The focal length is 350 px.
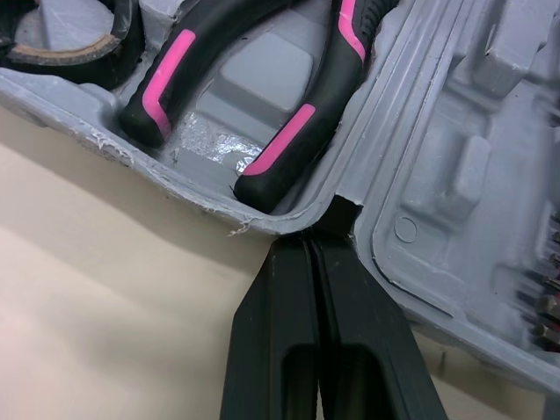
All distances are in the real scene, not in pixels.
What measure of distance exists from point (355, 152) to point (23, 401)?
4.06 inches

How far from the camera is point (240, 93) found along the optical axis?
0.10m

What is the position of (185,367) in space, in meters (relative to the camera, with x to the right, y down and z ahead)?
(-0.025, 0.042, 0.090)

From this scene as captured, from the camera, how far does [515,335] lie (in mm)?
92

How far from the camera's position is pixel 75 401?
85 millimetres

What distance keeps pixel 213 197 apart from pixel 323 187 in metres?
0.03

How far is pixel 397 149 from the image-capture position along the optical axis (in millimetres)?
92

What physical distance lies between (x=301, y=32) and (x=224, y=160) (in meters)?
0.05

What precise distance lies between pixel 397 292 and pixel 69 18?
0.360 feet

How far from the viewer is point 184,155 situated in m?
0.09

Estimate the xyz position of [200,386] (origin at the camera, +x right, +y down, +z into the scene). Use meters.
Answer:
(-0.021, 0.046, 0.089)

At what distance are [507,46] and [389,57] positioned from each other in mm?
48

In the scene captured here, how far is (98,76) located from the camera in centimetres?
8.9

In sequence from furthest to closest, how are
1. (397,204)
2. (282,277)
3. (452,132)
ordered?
(452,132) → (397,204) → (282,277)

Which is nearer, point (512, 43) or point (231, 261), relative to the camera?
point (231, 261)

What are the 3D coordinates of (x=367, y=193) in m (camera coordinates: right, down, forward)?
(0.021, -0.004, 0.085)

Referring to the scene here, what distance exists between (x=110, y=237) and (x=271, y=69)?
0.07m

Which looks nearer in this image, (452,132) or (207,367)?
(207,367)

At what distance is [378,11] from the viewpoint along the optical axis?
10.7cm

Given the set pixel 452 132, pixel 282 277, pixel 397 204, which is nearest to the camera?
pixel 282 277

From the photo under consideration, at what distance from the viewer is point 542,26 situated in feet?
0.40

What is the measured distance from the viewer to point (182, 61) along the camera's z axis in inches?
3.59
